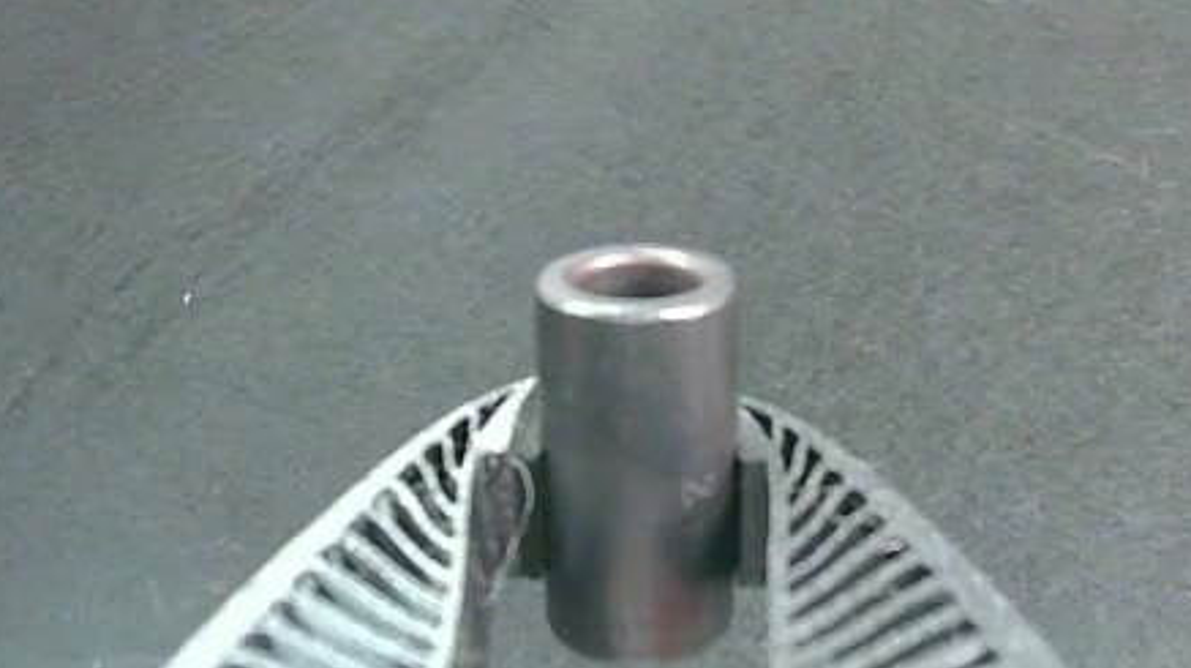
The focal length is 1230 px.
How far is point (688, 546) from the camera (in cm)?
12.0
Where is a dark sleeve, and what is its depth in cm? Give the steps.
Position in the image: (633, 426)
Edge pixels: (636, 244), (636, 658)
Span in pixels = 658 - 244 = 414 px
Real span ≈ 4.1 cm
Distance from the camera = focal length * real span / span in pixels = 1230 * 4.1 / 414 = 12.2 cm
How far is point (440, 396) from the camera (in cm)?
24.0
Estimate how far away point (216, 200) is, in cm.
27.0
